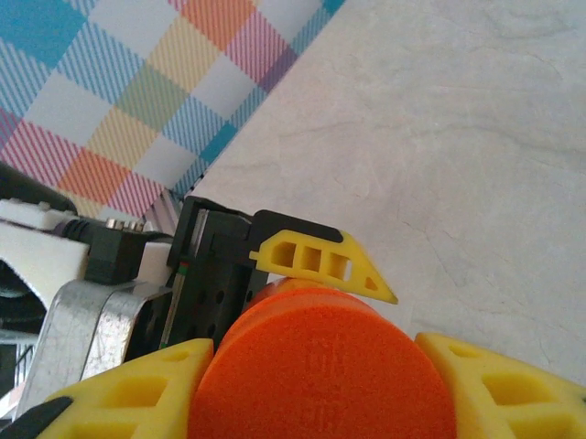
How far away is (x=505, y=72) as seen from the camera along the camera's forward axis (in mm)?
359

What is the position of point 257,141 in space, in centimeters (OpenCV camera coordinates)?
(-4.9, -12.6, 57.0)

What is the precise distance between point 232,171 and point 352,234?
261 mm

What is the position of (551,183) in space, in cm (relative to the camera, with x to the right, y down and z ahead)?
(22.2, -3.2, 30.0)

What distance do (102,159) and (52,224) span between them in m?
0.562

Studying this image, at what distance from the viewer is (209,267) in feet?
0.529

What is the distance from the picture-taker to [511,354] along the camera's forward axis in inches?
10.91

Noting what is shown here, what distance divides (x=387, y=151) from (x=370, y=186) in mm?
45

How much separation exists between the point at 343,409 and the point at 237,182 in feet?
1.702

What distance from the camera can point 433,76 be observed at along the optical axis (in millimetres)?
409

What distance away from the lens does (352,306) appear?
0.066m

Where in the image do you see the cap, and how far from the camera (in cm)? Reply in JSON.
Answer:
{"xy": [320, 367], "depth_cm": 6.3}

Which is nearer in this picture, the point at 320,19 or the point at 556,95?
the point at 556,95

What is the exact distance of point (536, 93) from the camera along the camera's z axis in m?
0.334

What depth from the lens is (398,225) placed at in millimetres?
373

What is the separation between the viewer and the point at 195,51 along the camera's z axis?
1.869 feet

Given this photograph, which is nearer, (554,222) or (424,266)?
(554,222)

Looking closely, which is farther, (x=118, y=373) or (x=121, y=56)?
(x=121, y=56)
